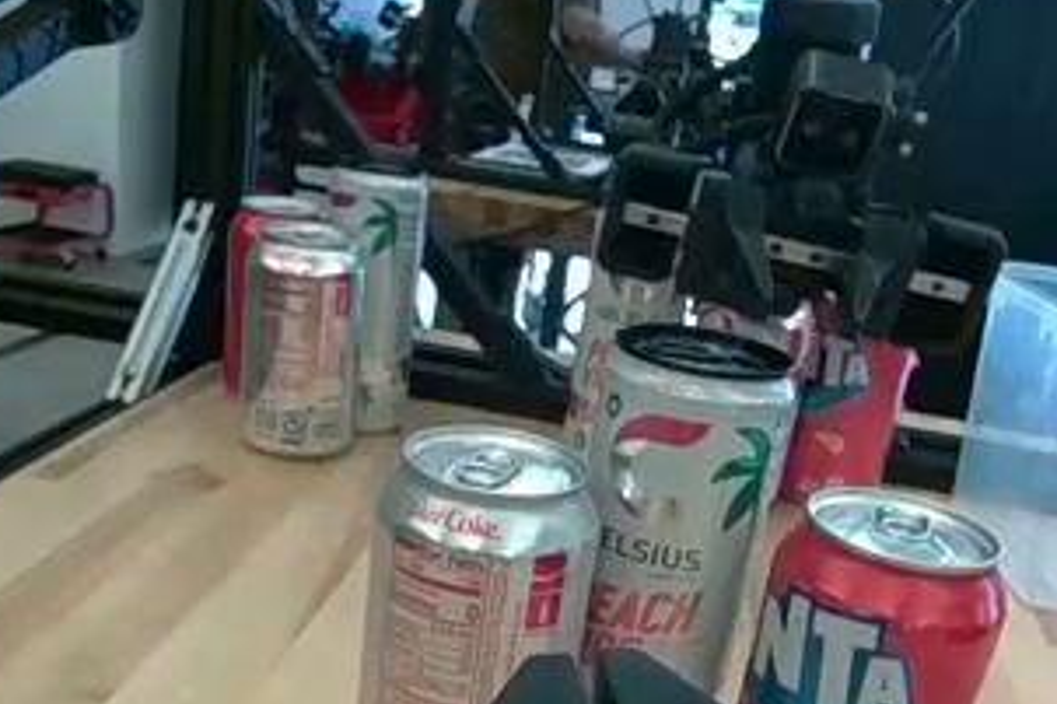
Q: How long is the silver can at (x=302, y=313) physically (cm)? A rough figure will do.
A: 13
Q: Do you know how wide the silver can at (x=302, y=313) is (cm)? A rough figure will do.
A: 6
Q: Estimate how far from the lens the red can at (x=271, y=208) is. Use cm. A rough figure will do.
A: 64
